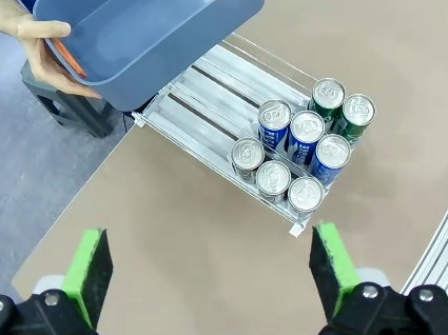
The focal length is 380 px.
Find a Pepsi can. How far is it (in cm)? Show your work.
Location: (274, 112)
Edge pixels: (259, 124), (289, 124)
Span in the image = 289 - 259 = 30 px
Actual span ≈ 4.4 cm
Distance = focal length · actual span / span in the image = 380 · 4.4 / 30 = 55.7 cm
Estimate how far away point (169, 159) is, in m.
0.711
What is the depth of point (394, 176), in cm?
63.8
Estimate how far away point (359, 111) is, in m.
0.547
